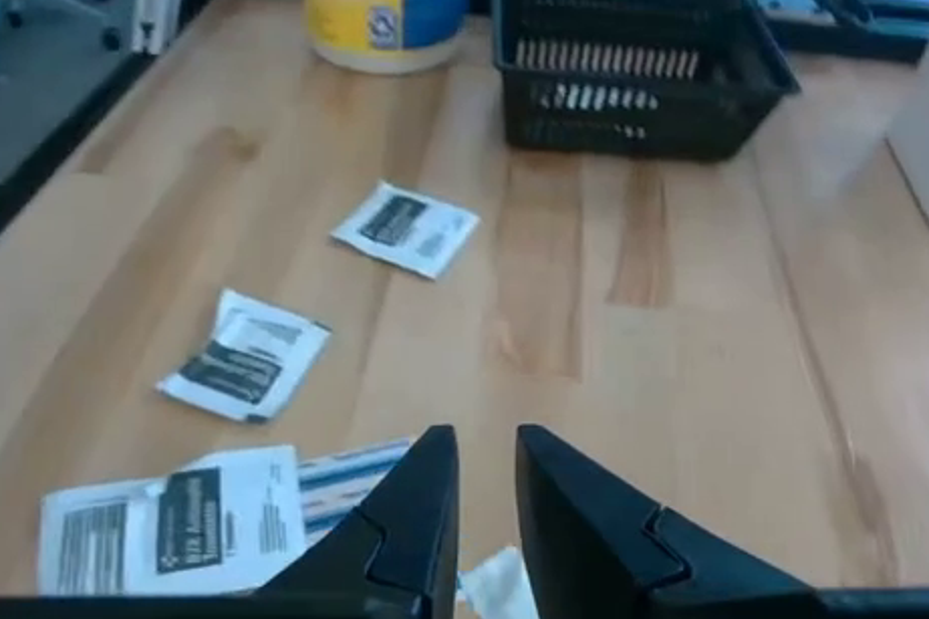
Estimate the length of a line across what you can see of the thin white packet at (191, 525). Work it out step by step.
Actual size ≈ 8.3 cm
Opposite edges: (40, 542), (300, 514)
Size in the image = √((300 − 40)² + (542 − 514)²) = 262 px
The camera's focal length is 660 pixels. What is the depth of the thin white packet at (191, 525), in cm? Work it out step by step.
Depth = focal length × actual size ÷ size in the image = 660 × 8.3 ÷ 262 = 20.9 cm
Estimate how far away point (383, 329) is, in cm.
27.8
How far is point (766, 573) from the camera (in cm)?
6.1
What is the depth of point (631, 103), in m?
0.34
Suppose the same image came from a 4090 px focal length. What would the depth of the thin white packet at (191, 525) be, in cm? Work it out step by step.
Depth = focal length × actual size ÷ size in the image = 4090 × 8.3 ÷ 262 = 129.6 cm
